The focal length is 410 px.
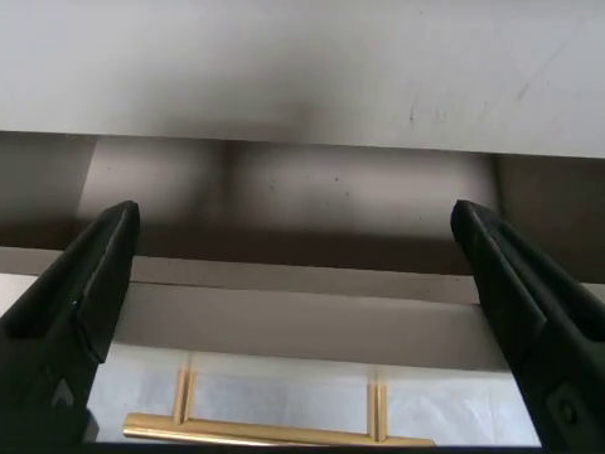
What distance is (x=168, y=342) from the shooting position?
0.447 ft

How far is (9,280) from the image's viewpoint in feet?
0.448

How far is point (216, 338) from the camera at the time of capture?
5.34 inches

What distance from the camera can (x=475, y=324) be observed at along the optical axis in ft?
0.458

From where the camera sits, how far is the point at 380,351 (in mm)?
137

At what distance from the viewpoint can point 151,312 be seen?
0.449 ft

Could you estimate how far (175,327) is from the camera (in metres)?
0.137

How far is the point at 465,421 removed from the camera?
650 mm

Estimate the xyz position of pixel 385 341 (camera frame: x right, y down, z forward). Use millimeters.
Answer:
(26, 37, 137)

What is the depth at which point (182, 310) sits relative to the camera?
137mm

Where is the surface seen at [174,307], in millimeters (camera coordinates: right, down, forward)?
(-44, 27, 137)
